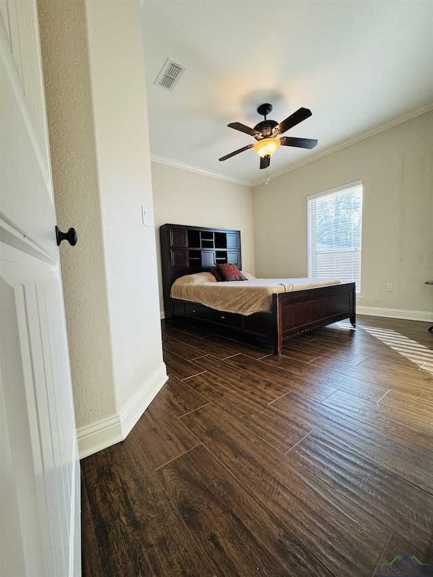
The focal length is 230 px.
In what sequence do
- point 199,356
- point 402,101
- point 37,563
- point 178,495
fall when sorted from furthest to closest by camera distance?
point 402,101, point 199,356, point 178,495, point 37,563

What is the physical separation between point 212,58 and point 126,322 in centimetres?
246

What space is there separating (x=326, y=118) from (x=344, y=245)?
71.7 inches

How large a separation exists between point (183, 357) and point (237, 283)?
3.99ft

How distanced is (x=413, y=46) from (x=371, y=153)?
4.41 feet

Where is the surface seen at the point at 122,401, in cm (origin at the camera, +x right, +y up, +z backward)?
(-45, -55, -109)

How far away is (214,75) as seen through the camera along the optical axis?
7.25 ft

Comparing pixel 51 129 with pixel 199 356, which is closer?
pixel 51 129

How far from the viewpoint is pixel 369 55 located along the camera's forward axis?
6.83 ft

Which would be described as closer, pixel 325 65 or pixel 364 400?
pixel 364 400

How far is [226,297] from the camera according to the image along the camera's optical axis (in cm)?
255

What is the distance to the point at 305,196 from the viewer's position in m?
4.09

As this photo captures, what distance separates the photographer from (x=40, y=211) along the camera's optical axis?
17.7 inches

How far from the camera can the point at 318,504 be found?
2.43 ft

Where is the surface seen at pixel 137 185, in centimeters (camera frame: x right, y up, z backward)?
(-47, 61, -135)

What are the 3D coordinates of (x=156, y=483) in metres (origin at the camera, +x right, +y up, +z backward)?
(-0.22, -0.71, -0.83)

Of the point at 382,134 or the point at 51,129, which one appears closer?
the point at 51,129

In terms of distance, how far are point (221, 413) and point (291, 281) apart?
6.62 ft

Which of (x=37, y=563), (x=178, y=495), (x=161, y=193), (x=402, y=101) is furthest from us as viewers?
(x=161, y=193)

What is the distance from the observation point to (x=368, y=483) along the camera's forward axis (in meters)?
0.81

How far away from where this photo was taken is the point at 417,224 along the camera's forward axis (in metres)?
2.94

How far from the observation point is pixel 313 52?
204cm

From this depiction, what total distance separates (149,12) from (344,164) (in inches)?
123
